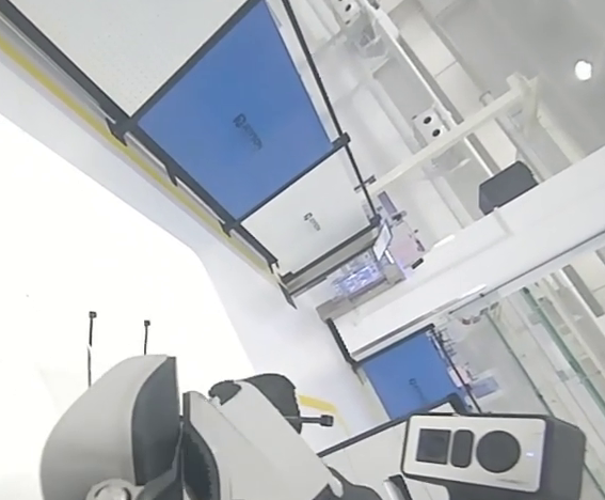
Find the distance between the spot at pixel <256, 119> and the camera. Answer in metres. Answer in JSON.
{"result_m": 2.78}
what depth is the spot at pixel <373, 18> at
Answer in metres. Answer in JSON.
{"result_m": 4.93}
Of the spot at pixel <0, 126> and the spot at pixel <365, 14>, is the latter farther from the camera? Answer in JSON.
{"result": true}
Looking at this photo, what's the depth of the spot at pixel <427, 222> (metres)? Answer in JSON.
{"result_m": 4.68}
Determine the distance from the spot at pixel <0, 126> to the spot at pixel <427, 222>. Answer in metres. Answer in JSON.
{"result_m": 4.44}
